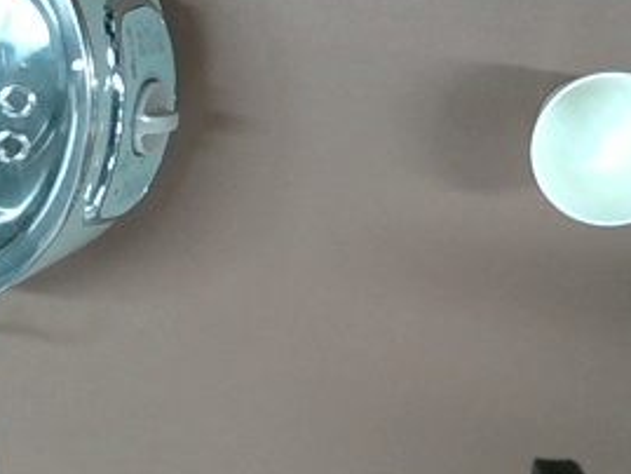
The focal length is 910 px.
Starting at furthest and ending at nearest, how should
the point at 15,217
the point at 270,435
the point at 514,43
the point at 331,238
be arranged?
the point at 270,435 → the point at 331,238 → the point at 514,43 → the point at 15,217

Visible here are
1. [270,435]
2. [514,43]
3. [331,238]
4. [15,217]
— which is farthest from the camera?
[270,435]

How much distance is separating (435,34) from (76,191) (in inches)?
8.80

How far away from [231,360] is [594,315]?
22.7 centimetres

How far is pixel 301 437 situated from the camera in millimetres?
597

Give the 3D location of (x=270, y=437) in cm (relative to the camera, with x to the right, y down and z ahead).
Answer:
(-2.9, 12.9, 60.0)

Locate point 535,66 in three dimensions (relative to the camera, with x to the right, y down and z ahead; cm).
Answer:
(12.7, -9.8, 51.7)

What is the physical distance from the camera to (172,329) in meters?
0.591

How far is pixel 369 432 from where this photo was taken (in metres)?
0.590

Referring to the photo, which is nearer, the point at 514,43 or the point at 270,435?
the point at 514,43

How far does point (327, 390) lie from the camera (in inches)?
23.10

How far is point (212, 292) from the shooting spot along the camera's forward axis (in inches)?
22.84

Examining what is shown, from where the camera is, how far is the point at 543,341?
55.9cm

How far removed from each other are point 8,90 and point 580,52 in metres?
0.323

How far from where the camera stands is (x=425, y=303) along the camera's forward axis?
56.3 centimetres

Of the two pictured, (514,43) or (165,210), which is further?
(165,210)

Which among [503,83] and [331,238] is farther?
[331,238]

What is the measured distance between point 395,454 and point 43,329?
0.242 m

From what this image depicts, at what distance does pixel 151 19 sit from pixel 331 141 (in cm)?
13.5

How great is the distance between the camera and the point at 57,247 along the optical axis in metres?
0.468

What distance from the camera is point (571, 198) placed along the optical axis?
1.502 feet

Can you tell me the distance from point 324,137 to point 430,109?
0.214 ft

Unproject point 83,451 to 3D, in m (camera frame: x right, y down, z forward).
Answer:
(-0.156, 0.143, 0.623)
